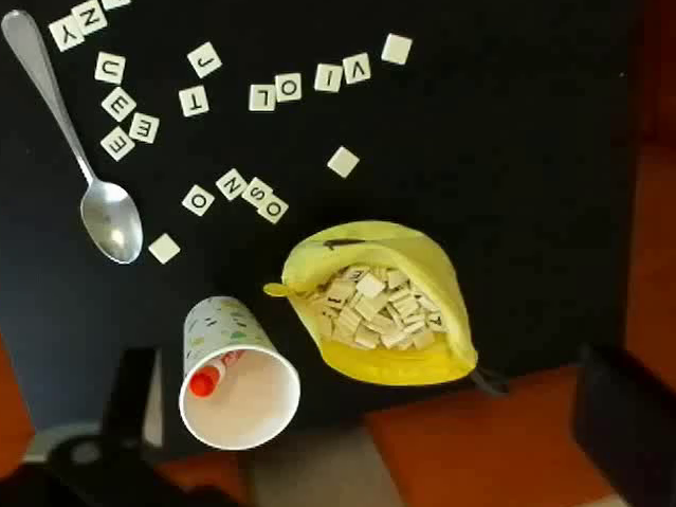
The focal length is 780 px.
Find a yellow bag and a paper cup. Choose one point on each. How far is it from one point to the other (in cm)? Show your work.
Yellow bag: at (397, 368), depth: about 66.4 cm
Paper cup: at (221, 317), depth: about 61.0 cm
Gap in the image plane: about 15.7 cm
Depth gap = 66.4 - 61.0 = 5.4 cm
Distance = sqrt(gap in the image plane^2 + depth gap^2) = sqrt(15.7^2 + 5.4^2) = 16.6 cm
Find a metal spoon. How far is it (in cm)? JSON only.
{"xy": [112, 218], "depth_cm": 59.5}
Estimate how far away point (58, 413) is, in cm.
67.3
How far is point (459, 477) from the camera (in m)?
0.783
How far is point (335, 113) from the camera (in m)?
0.598
